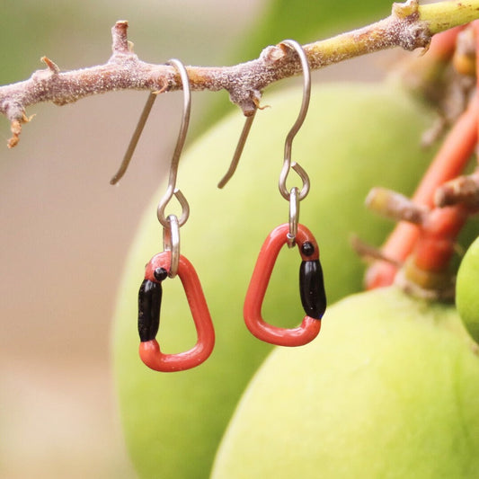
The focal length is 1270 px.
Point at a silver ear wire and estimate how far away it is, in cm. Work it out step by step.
Position in the image: (177, 152)
Edge pixels: (166, 226), (182, 64)
Apparent size = sqrt((182 - 166)^2 + (226 - 64)^2) = 163 px
Real size: about 2.0 cm
Distance = focal length * real size / apparent size = 1270 * 2.0 / 163 = 15.6 cm
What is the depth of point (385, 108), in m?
0.231
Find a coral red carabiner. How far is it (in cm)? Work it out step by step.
Position in the image: (306, 289)
Edge pixels: (281, 345), (297, 225)
Apparent size = sqrt((297 - 281)^2 + (345 - 225)^2) = 121 px
Real size: about 1.5 cm
Distance = focal length * real size / apparent size = 1270 * 1.5 / 121 = 15.7 cm
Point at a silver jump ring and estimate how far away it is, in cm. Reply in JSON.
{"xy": [172, 243], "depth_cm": 15.5}
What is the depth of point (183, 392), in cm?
21.7
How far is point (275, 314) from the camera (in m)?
0.214
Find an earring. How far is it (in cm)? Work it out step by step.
Position in the image: (173, 270)
Edge pixels: (171, 369), (176, 59)
Apparent size = sqrt((176 - 171)^2 + (369 - 59)^2) = 310 px
Real size: about 3.8 cm
Distance = focal length * real size / apparent size = 1270 * 3.8 / 310 = 15.6 cm
